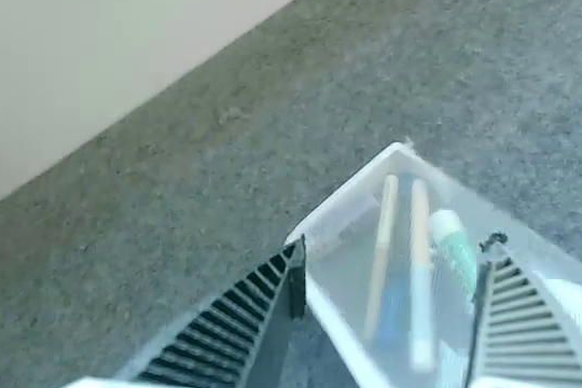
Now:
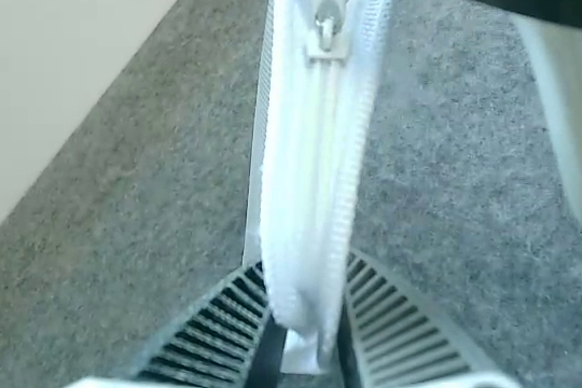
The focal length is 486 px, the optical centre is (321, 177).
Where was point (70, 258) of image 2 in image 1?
[180, 168]
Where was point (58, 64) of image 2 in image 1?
[209, 4]
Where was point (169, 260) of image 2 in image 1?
[268, 198]
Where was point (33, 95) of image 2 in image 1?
[180, 23]
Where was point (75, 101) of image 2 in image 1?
[209, 39]
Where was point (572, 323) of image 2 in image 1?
hidden
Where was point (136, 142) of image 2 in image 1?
[257, 93]
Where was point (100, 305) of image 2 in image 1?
[200, 215]
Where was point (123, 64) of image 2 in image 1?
[256, 20]
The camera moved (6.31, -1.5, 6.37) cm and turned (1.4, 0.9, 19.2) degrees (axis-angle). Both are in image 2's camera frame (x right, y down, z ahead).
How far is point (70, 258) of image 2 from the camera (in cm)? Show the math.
Same point in image 1: (180, 168)
Lens distortion: small
With the camera's turn undone = (180, 168) rotated by (-1.4, -0.9, -19.2) degrees = (179, 228)
Disparity in x = 179 - 70 = 109 px
Pixels from centre = 179 - 321 = -142 px
Depth = (focal length * move right - pixels from centre * move ahead) / disparity = (486 * 6.31 - (-142) * 6.37) / 109 = (3066.66 - (-904.54)) / 109 = 3971.2 / 109 = 36.4 cm
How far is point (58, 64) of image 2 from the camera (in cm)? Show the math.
Same point in image 1: (209, 4)
Lens distortion: small
With the camera's turn undone = (209, 4) rotated by (-1.4, -0.9, -19.2) degrees = (153, 64)
Disparity in x = 153 - 58 = 95 px
Pixels from centre = 153 - 321 = -168 px
Depth = (focal length * move right - pixels from centre * move ahead) / disparity = (486 * 6.31 - (-168) * 6.37) / 95 = (3066.66 - (-1070.16)) / 95 = 4136.82 / 95 = 43.5 cm
